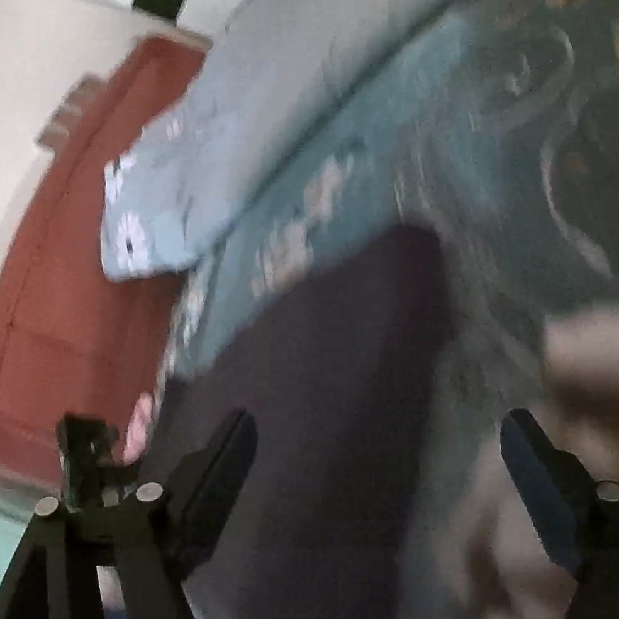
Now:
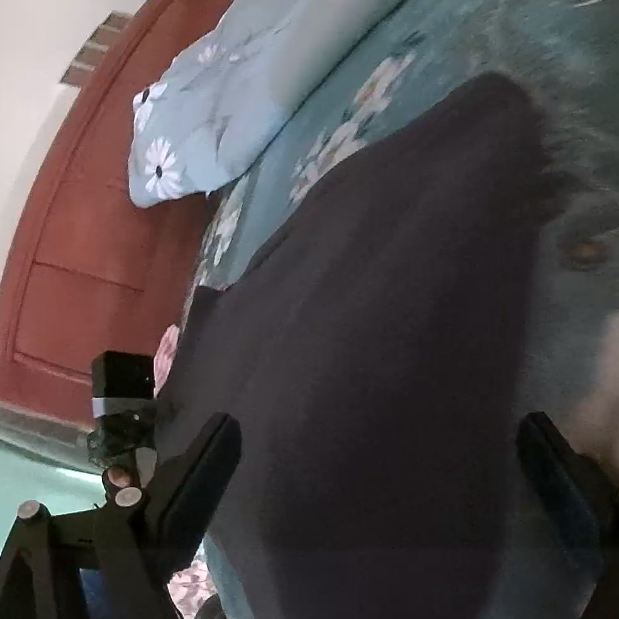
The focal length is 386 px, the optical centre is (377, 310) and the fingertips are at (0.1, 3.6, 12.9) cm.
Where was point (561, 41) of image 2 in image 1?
[473, 166]
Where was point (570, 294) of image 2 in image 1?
[457, 419]
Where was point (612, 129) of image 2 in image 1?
[505, 268]
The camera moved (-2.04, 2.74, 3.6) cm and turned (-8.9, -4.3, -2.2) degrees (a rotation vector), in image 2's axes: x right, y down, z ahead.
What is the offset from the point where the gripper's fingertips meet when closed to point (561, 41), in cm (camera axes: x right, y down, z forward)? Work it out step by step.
In image 1: (473, 166)
Lens distortion: too large to triangulate
Depth by eye ~ 13.6 cm
Right of the camera ~ 8.9 cm
Down from the camera ~ -12.9 cm
Offset = (right, down, depth) - fingertips = (8.9, -12.9, 13.6) - (0.1, 3.6, 12.9) = (8.8, -16.5, 0.7) cm
If I closed now, would that point be between the fingertips? no
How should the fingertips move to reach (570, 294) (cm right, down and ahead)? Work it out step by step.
In image 1: (457, 419)
Lens distortion: too large to triangulate
Depth by eye ~ 11.5 cm
Right of the camera ~ 6.3 cm
Down from the camera ~ -0.5 cm
Offset = (right, down, depth) - fingertips = (6.3, -0.5, 11.5) - (0.1, 3.6, 12.9) = (6.2, -4.1, -1.4) cm
If I closed now, would that point be between the fingertips? no
